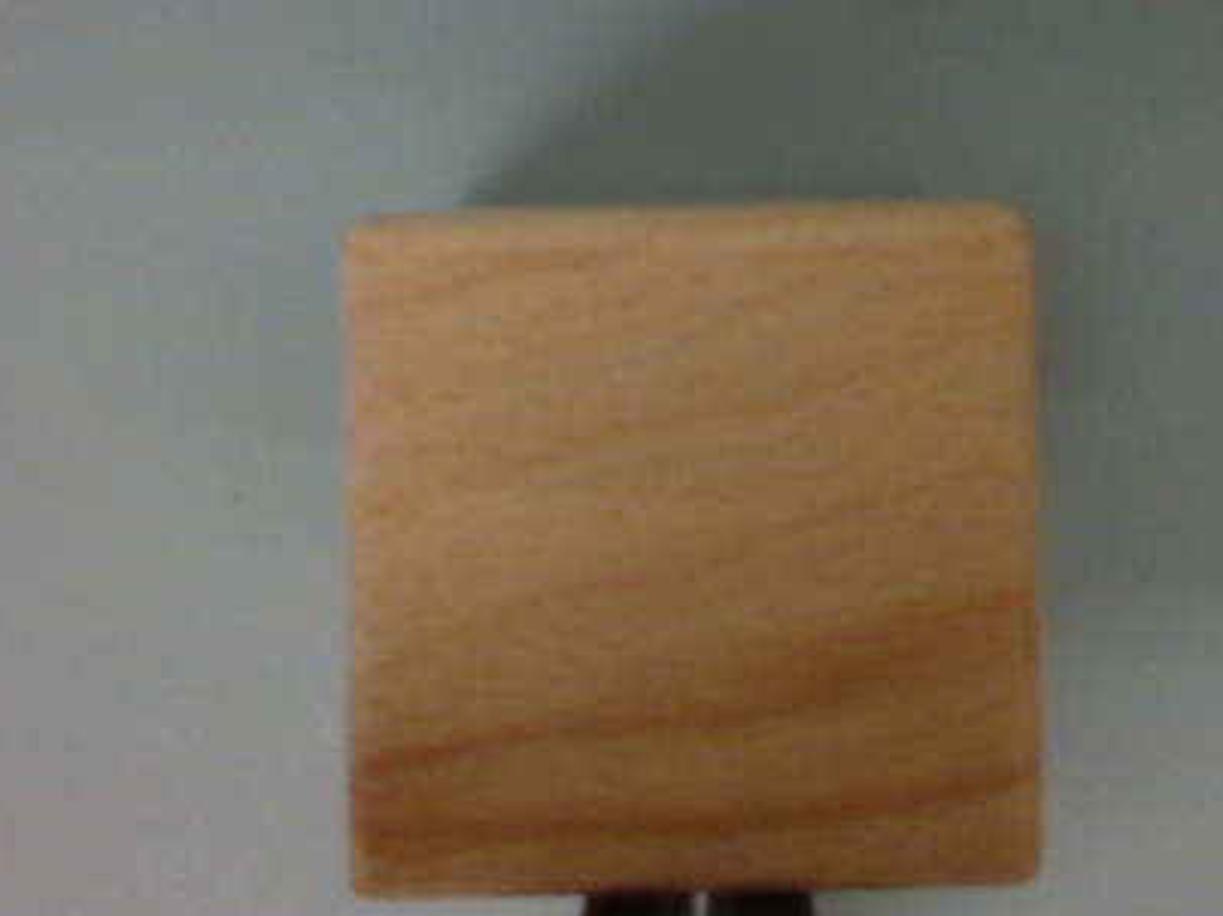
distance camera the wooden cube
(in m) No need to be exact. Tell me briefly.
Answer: It's roughly 0.12m from the lens.
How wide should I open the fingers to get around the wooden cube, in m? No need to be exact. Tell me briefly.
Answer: I'd estimate 0.04m.
